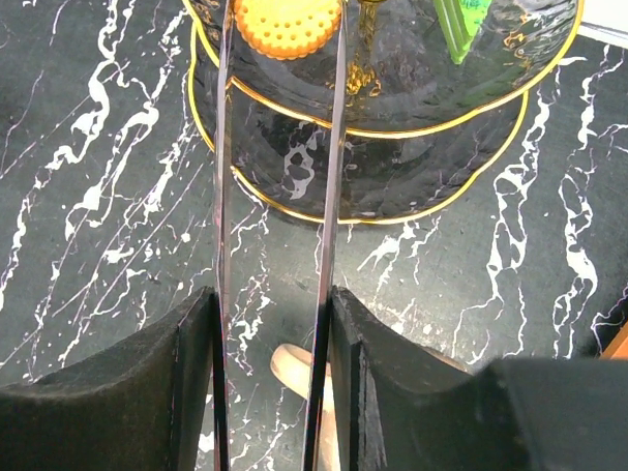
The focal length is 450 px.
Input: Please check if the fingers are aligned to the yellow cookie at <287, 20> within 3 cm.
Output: no
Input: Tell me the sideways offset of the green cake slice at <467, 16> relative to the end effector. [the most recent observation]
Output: 8.9 cm to the right
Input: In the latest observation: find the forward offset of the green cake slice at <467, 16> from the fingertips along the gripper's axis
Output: 12.9 cm
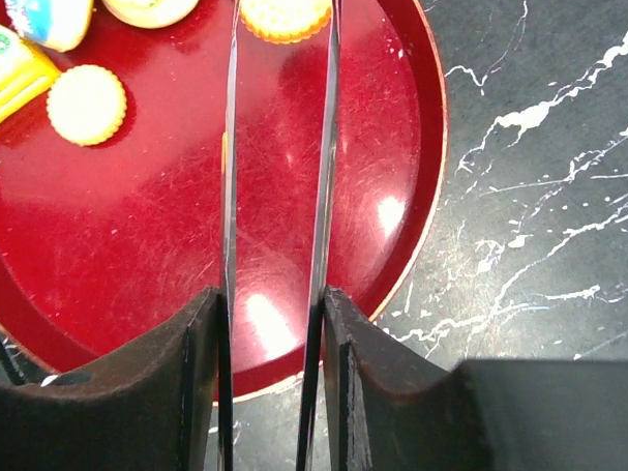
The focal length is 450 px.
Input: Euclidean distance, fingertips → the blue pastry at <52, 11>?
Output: 20.3 cm
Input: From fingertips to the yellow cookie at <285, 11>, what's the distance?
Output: 12.0 cm
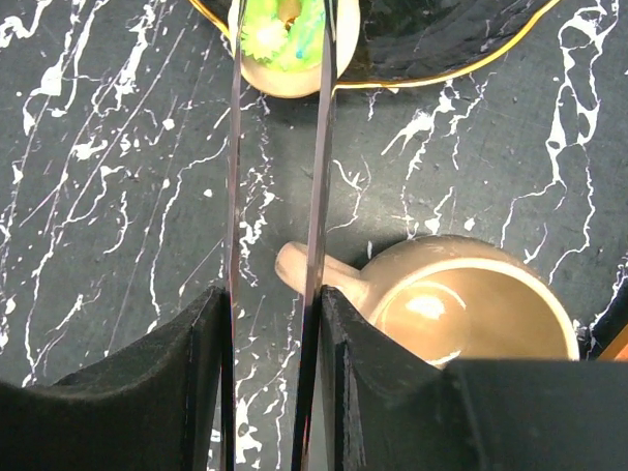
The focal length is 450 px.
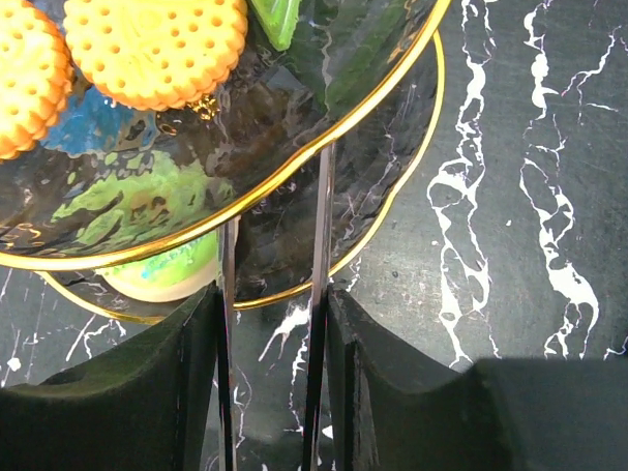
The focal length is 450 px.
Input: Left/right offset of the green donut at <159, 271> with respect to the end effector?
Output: 5.0 cm to the left
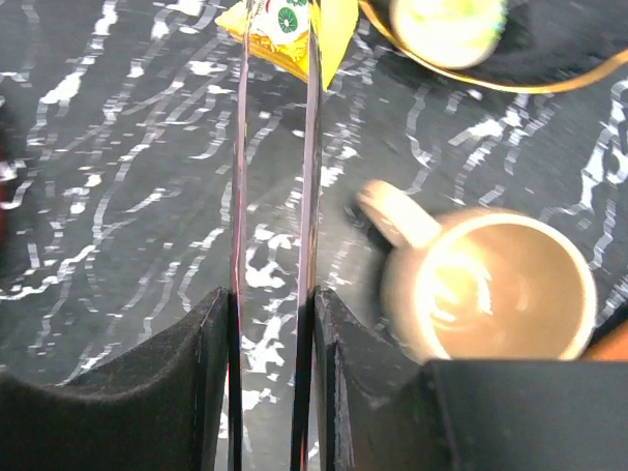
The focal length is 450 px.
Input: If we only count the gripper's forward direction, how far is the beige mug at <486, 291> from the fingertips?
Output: 8.0 cm
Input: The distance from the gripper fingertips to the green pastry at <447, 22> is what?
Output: 22.0 cm
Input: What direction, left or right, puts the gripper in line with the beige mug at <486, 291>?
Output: right
